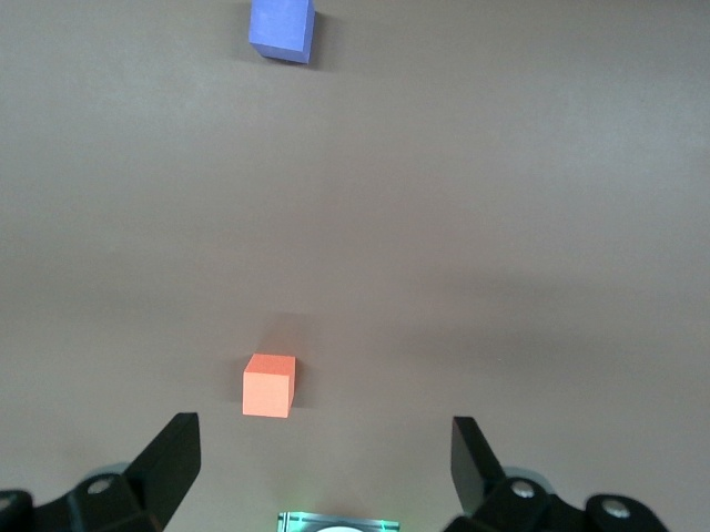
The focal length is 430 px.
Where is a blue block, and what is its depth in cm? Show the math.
Location: (282, 22)
Edge pixels: (250, 31), (312, 31)
Apparent size = 312 − 250 = 62 px
Physical size ≈ 6.7 cm
Distance from the camera = focal length × physical size ÷ apparent size = 430 × 6.7 ÷ 62 = 46.5 cm
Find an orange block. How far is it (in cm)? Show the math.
Location: (270, 374)
Edge pixels: (266, 416), (270, 355)
Apparent size = √((270 − 266)² + (416 − 355)²) = 61 px
Physical size ≈ 8.2 cm
Distance from the camera = focal length × physical size ÷ apparent size = 430 × 8.2 ÷ 61 = 57.8 cm
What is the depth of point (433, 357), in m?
0.619
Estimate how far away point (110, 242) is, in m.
0.573
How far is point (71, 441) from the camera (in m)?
0.647
